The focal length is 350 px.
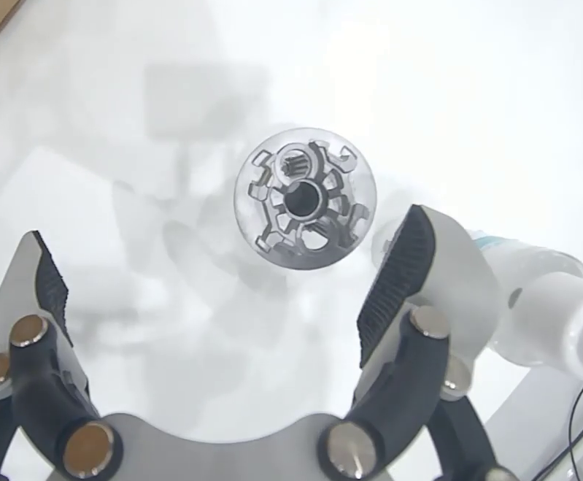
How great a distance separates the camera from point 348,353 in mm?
226

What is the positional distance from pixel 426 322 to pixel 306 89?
14.8 cm

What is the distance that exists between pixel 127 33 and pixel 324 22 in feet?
0.36

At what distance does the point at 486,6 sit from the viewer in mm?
191

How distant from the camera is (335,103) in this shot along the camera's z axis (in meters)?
0.19

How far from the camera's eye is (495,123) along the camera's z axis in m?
0.21

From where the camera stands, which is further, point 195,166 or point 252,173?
point 195,166

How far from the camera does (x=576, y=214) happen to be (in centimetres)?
22.6

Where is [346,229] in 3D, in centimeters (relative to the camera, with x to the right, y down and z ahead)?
(2.2, -0.4, 15.2)

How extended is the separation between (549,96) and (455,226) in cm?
17.0

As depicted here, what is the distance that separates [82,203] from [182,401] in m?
0.13

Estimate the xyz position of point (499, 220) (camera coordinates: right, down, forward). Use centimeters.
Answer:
(12.1, -1.1, 22.0)

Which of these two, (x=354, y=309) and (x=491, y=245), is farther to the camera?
(x=354, y=309)

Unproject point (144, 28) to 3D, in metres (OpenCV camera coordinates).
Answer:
(-0.079, -0.114, 0.169)

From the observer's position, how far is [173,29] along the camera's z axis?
0.562 ft

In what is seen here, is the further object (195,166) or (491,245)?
(195,166)

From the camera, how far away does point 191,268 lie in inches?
7.92

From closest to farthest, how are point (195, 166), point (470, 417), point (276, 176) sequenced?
point (470, 417), point (276, 176), point (195, 166)

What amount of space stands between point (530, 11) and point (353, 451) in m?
0.25

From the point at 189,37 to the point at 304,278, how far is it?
5.92 inches

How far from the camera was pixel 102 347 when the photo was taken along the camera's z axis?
0.20 meters

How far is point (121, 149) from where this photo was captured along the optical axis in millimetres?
181

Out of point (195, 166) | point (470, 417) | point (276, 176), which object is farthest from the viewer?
point (195, 166)
